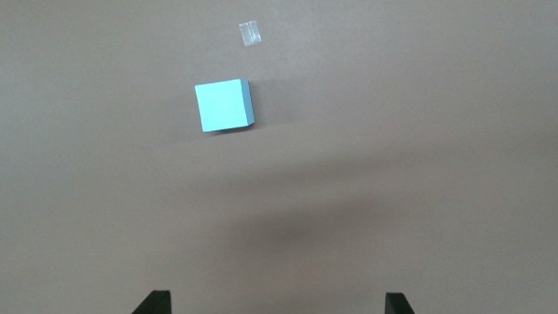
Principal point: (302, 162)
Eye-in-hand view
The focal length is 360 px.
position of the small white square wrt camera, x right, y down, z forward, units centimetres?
-7.0, -17.3, 49.0
